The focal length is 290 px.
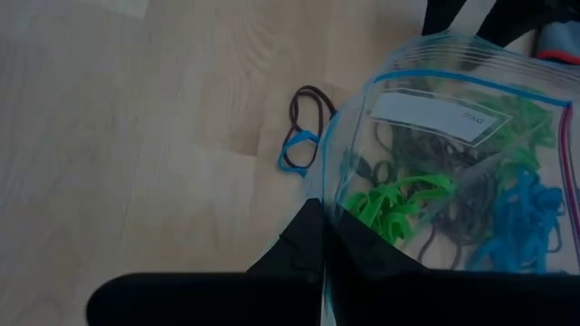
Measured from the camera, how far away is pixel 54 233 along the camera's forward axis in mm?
152

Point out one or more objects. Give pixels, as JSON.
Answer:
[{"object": "blue band", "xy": [304, 136]}, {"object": "blue zip strip", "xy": [323, 170]}]

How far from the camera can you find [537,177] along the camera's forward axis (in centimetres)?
27.2

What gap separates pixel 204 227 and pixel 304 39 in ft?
0.513

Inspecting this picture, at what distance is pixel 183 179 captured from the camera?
0.179 meters

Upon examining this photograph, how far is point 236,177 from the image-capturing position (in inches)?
7.45

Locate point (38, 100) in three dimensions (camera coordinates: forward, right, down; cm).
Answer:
(16.1, -14.1, -3.6)

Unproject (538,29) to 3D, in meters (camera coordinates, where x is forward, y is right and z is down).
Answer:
(0.334, 0.282, -0.156)

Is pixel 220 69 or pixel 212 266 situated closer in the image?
pixel 212 266

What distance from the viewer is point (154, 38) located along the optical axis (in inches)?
7.41

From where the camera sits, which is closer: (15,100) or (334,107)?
(15,100)

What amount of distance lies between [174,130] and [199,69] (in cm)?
4.6

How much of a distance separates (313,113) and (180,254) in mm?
129

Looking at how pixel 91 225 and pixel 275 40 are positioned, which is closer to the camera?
pixel 91 225

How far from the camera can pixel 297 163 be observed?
0.672 ft

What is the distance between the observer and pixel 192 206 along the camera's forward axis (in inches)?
6.98

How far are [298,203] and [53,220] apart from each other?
0.453 ft

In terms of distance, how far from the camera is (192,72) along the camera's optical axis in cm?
19.2
